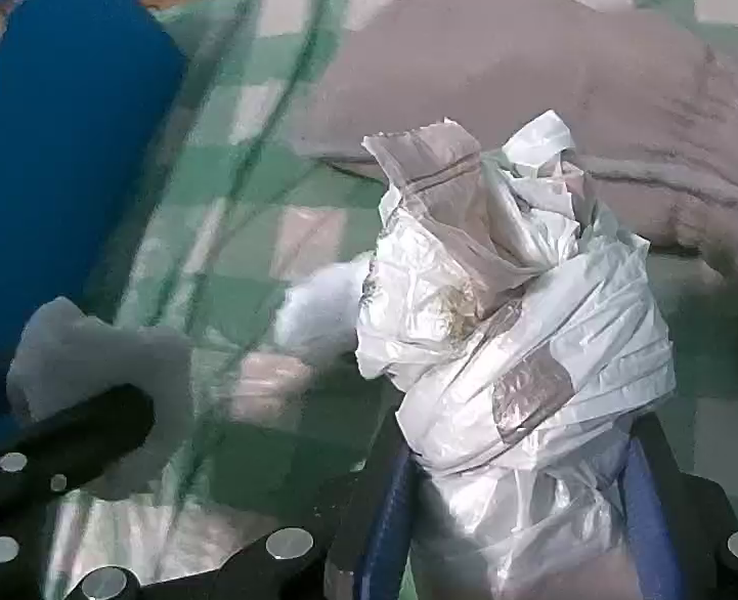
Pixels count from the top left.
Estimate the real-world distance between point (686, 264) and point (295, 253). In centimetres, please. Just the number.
16
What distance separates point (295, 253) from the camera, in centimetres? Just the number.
27
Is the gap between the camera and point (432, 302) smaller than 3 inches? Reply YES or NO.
NO
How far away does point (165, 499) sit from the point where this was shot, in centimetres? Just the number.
24
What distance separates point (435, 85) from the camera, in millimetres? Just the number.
232
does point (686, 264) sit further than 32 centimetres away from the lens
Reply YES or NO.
NO
